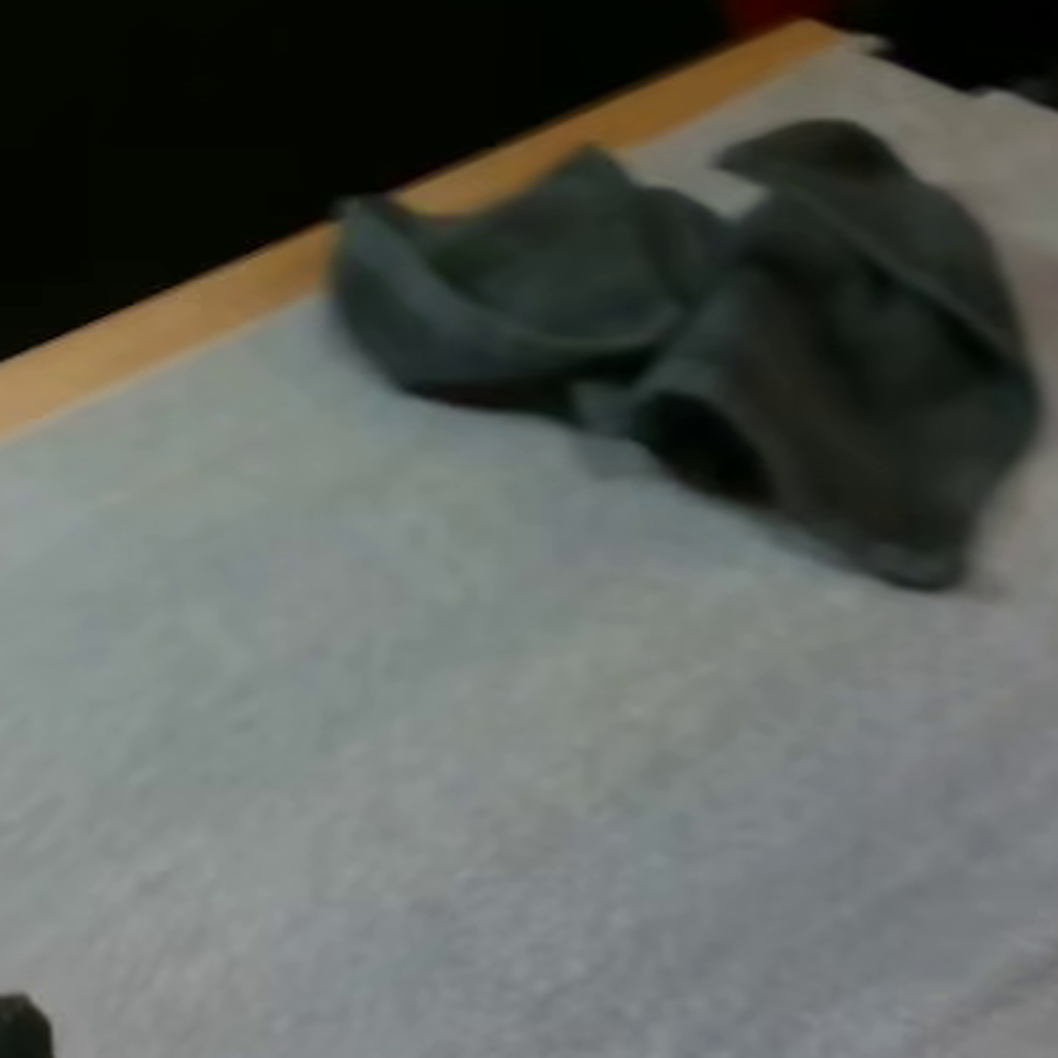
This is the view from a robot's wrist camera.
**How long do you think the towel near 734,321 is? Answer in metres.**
0.222

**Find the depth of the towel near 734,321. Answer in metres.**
0.612

